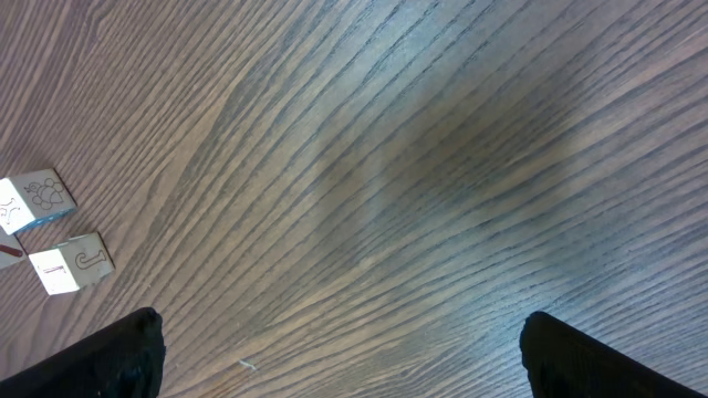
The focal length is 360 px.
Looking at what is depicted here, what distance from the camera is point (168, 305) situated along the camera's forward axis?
258 mm

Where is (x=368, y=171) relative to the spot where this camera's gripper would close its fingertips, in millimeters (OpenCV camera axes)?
(10, -48, 94)

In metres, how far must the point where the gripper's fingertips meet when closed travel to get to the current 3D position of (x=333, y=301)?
0.129

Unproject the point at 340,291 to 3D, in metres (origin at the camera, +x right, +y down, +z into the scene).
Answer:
(-0.006, 0.057, 0.216)

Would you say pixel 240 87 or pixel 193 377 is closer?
pixel 240 87

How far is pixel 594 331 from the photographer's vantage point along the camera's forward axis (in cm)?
18.4

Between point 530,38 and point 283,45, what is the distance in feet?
0.376

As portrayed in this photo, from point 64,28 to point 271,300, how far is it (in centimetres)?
20.5

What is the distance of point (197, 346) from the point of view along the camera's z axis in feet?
0.865

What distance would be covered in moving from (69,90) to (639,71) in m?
0.306

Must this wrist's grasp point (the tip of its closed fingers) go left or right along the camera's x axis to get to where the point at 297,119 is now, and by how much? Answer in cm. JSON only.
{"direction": "left", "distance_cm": 2.8}

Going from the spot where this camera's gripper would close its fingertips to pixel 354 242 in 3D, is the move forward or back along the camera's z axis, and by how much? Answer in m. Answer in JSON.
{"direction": "forward", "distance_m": 0.109}

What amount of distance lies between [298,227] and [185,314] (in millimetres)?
120

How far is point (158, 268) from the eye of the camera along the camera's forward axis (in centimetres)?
24.9

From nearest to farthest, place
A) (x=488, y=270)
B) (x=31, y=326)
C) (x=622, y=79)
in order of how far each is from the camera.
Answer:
(x=622, y=79) < (x=488, y=270) < (x=31, y=326)

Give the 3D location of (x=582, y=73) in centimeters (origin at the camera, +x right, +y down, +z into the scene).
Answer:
(9.9, -5.3, 15.1)

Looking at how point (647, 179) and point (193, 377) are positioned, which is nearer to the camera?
point (647, 179)

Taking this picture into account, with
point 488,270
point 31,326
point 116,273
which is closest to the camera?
point 488,270

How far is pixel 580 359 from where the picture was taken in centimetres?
7.2

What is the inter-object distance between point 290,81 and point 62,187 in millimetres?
188

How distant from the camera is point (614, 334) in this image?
0.182 m

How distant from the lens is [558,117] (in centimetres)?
15.9

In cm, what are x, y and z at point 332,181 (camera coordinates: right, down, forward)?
(-1.0, -0.8, 19.6)

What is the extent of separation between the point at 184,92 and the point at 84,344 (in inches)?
6.47

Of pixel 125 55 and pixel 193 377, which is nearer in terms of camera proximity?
pixel 125 55

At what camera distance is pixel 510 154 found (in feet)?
0.553

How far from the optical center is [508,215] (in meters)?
0.177
